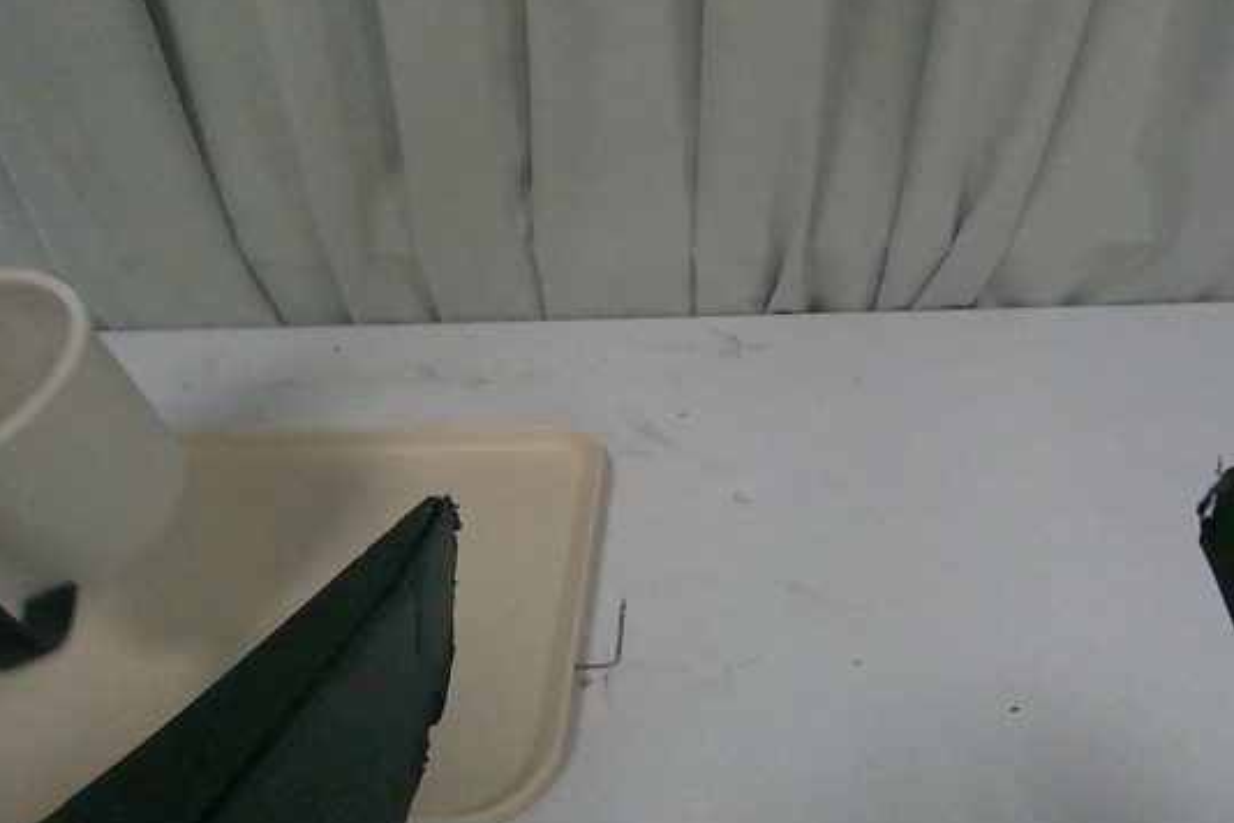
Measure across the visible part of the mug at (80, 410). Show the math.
Physical span ≈ 9.8 cm
Endpoints: (80, 301), (80, 586)
Apparent span = 586 - 301 = 285 px
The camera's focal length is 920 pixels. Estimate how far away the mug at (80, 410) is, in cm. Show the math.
Depth = focal length · physical span / apparent span = 920 · 9.8 / 285 = 31.6 cm
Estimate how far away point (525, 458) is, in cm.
50.5
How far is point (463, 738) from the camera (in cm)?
36.3
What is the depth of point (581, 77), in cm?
49.5
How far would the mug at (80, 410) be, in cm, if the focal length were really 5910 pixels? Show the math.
Depth = focal length · physical span / apparent span = 5910 · 9.8 / 285 = 203.2 cm
